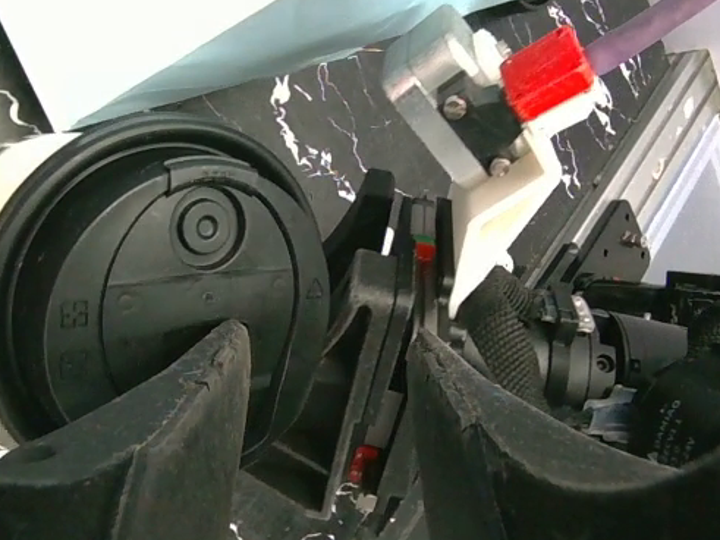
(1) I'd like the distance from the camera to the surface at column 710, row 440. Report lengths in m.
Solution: Depth: 0.156 m.
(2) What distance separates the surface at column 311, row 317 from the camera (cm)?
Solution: I'd say 16.6 cm.
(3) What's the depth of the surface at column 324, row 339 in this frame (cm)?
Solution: Estimated at 18.1 cm.
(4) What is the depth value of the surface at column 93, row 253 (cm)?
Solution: It's 13.0 cm away.
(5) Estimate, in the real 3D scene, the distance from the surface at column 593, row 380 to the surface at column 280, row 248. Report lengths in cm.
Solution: I get 10.9 cm.
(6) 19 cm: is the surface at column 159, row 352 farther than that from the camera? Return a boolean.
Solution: false
